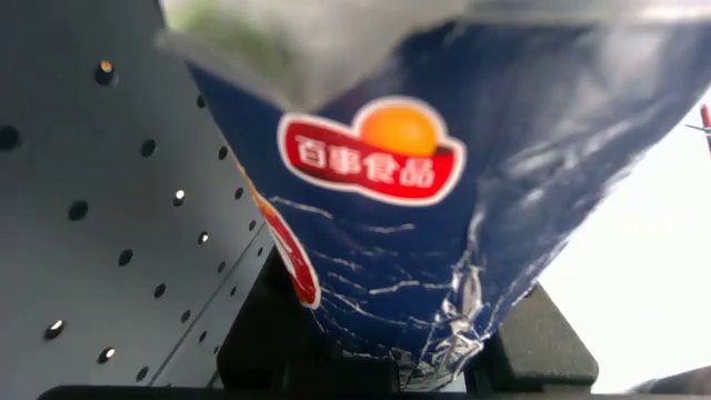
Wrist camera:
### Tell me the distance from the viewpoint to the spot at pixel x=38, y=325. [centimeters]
roughly 8.6 cm

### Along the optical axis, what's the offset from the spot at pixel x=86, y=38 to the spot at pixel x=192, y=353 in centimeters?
roughly 8.6 cm

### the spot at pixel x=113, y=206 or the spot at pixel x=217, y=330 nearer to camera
the spot at pixel x=113, y=206

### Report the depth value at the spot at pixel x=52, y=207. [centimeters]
roughly 7.9 cm

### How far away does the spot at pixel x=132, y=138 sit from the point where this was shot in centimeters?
roughly 9.2 cm

